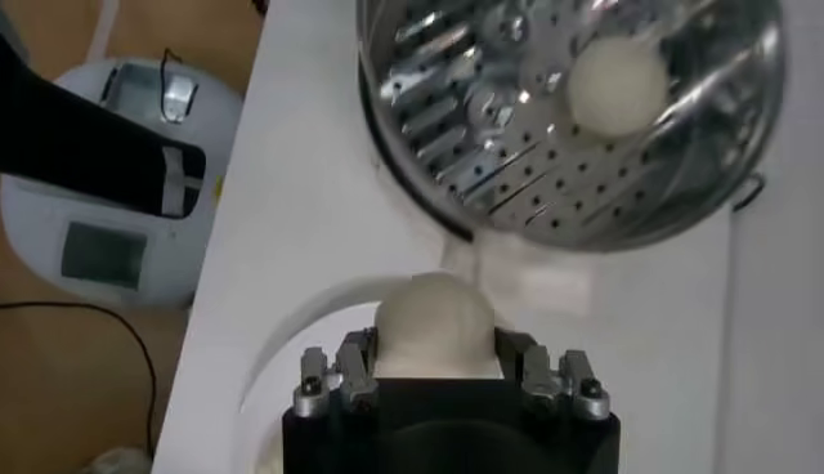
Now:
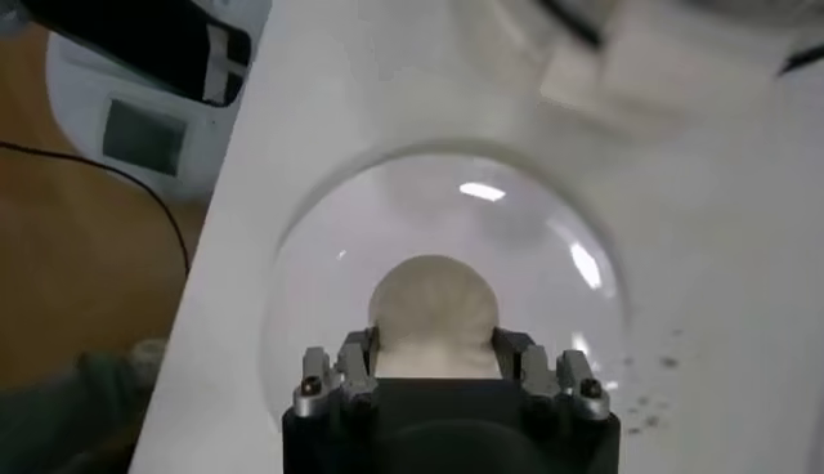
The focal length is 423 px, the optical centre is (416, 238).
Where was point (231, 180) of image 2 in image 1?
[198, 336]
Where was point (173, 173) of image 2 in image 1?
[134, 286]
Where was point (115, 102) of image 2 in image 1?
[73, 224]
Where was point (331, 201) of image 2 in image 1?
[288, 351]
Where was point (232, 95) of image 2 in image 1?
[189, 207]
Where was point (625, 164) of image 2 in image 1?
[530, 284]
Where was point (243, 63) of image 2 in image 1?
[199, 178]
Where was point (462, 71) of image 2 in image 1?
[390, 222]
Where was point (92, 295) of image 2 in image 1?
[48, 411]
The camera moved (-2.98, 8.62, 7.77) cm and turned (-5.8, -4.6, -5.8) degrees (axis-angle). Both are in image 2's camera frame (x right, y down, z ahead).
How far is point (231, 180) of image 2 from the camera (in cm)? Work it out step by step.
In image 1: (198, 336)
Lens distortion: small
Corrected for the turn = (198, 336) rotated by (5.8, 4.6, 5.8) degrees = (236, 270)
Shift in y = 270 − 180 = 90 px
Pixels from centre = 270 − 238 = 32 px
Depth = (focal length × move down − pixels from centre × move ahead) ÷ shift = (423 × 8.62 − 32 × 7.77) ÷ 90 = (3646.26 − 248.64) ÷ 90 = 3397.62 ÷ 90 = 37.8 cm
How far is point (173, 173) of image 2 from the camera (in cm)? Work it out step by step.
In image 1: (134, 286)
Lens distortion: small
Corrected for the turn = (134, 286) rotated by (5.8, 4.6, 5.8) degrees = (180, 216)
Shift in y = 216 − 173 = 43 px
Pixels from centre = 216 − 238 = -22 px
Depth = (focal length × move down − pixels from centre × move ahead) ÷ shift = (423 × 8.62 − (-22) × 7.77) ÷ 43 = (3646.26 − (-170.94)) ÷ 43 = 3817.2 ÷ 43 = 88.8 cm
